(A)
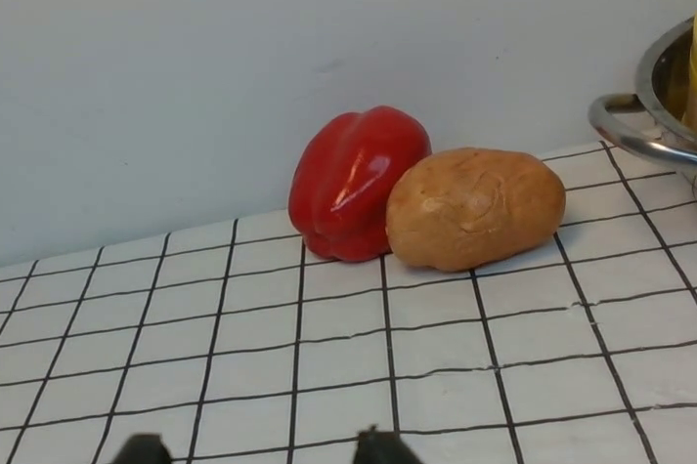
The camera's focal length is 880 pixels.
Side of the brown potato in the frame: right.
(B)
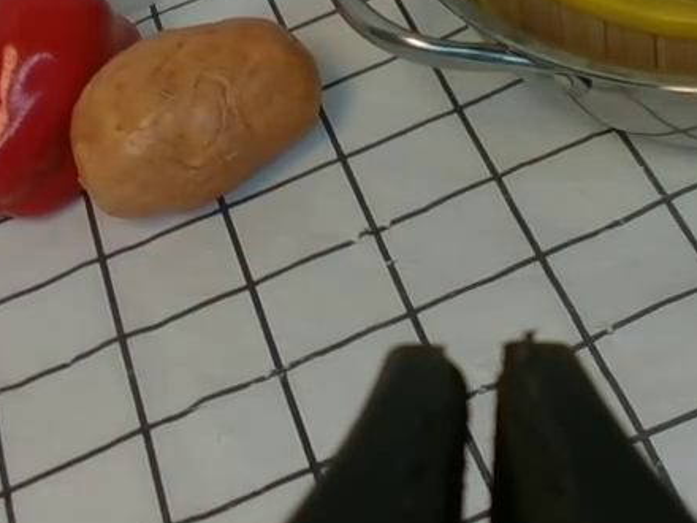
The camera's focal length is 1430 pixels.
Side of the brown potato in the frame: left.
